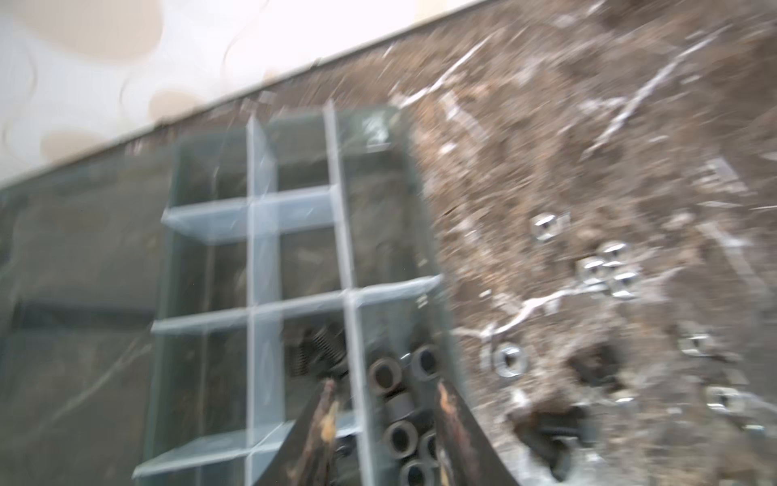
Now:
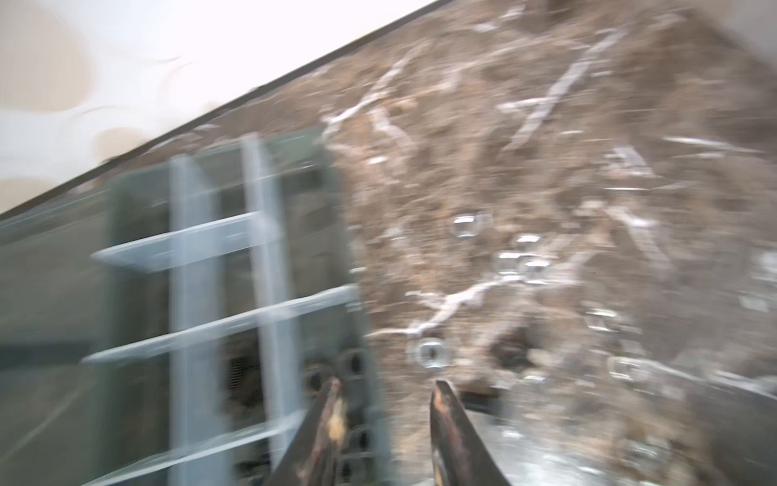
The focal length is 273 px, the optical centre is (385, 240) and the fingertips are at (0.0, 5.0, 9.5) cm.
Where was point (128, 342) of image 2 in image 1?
[185, 313]
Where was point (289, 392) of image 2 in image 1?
[364, 386]
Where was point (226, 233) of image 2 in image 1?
[295, 208]
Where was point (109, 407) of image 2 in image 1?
[166, 382]
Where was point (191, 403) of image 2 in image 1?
[257, 387]
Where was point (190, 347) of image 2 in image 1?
[258, 325]
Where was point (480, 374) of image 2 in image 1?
[560, 388]
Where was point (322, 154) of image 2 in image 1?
[399, 135]
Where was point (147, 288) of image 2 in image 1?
[202, 260]
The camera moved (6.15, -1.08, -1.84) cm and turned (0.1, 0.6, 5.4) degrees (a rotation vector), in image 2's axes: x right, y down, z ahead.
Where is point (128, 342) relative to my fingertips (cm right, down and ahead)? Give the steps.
Same point in image 1: (185, 313)
Lens distortion: small
Without the rotation = (185, 313) rotated by (-0.1, -0.6, -5.4) degrees = (188, 333)
Disparity in x = 188 − 128 = 60 px
Pixels from centre = 188 − 385 = -197 px
Depth = (focal length × move right − pixels from centre × move ahead) / disparity = (273 × 6.15 − (-197) × (-1.84)) / 60 = (1678.95 − 362.48) / 60 = 1316.47 / 60 = 21.9 cm
Right of the camera ≈ -20.7 cm
Down from the camera ≈ 7.7 cm
From the fingertips = (right, down, depth) − fingertips = (-20.7, 7.7, 21.9) − (0.0, 5.0, 9.5) = (-20.7, 2.7, 12.4) cm
Would closing now pinch that exact spot? no
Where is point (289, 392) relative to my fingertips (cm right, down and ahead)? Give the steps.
Same point in image 1: (364, 386)
Lens distortion: small
Without the rotation = (364, 386) rotated by (-0.1, -0.6, -5.4) degrees = (375, 388)
Disparity in x = 375 − 289 = 86 px
Pixels from centre = 375 − 385 = -10 px
Depth = (focal length × move right − pixels from centre × move ahead) / disparity = (273 × 6.15 − (-10) × (-1.84)) / 86 = (1678.95 − 18.4) / 86 = 1660.55 / 86 = 19.3 cm
Right of the camera ≈ -6.8 cm
Down from the camera ≈ 10.0 cm
From the fingertips = (right, down, depth) − fingertips = (-6.8, 10.0, 19.3) − (0.0, 5.0, 9.5) = (-6.8, 5.0, 9.8) cm
Would closing now pinch that exact spot? no
